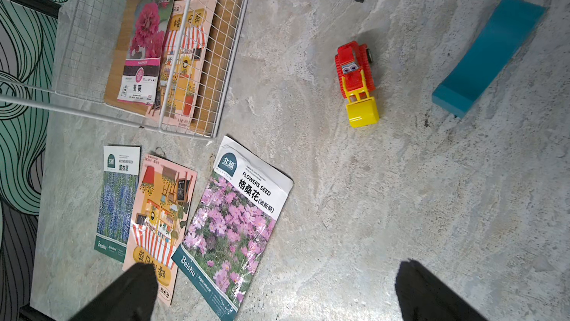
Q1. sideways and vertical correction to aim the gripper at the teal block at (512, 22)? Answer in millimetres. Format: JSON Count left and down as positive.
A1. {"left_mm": -168, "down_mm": -73}

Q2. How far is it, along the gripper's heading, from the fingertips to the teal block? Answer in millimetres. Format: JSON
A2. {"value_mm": 127}

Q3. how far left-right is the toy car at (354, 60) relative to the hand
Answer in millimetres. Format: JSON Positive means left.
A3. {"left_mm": -72}

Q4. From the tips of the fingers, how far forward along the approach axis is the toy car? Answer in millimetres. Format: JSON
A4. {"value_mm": 159}

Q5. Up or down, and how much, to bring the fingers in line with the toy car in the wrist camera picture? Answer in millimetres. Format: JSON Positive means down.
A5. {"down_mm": -42}

